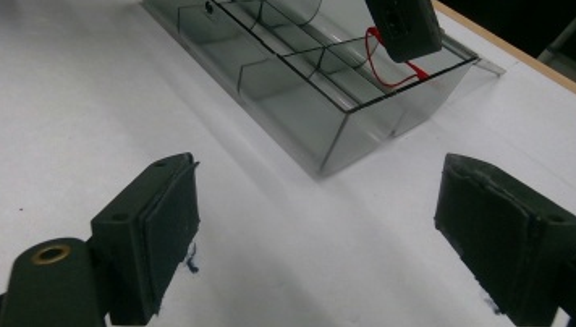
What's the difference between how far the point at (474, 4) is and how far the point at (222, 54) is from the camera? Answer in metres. 1.361 m
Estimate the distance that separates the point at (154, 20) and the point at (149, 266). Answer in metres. 0.204 m
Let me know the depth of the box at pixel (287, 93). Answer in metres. 0.152 m
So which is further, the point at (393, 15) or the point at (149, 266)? The point at (393, 15)
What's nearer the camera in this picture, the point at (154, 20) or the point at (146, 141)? The point at (146, 141)
